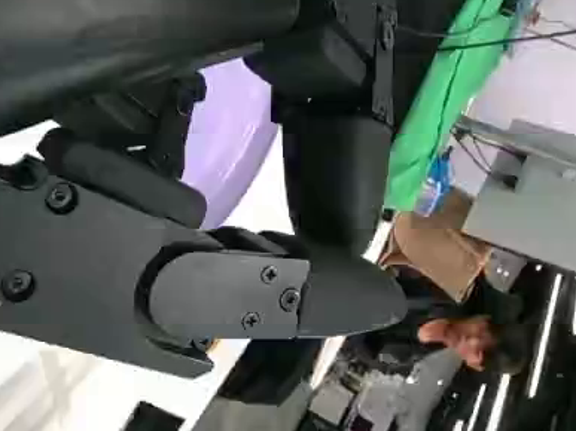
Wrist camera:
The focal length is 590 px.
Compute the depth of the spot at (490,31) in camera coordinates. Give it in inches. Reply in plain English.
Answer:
About 39.8 in from the camera.
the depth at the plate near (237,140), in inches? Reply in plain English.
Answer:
17.6 in, roughly.
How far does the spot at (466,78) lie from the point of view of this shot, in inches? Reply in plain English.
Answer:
It's about 40.2 in away.
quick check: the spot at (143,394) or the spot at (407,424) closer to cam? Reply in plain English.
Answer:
The nearer one is the spot at (143,394).
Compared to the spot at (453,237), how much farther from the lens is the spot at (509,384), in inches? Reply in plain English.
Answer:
154.2 in.
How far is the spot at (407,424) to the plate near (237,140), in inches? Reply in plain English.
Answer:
220.4 in or so.
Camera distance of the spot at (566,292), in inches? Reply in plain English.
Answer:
About 192.0 in from the camera.
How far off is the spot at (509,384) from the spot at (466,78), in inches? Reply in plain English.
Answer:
That's roughly 190.7 in.
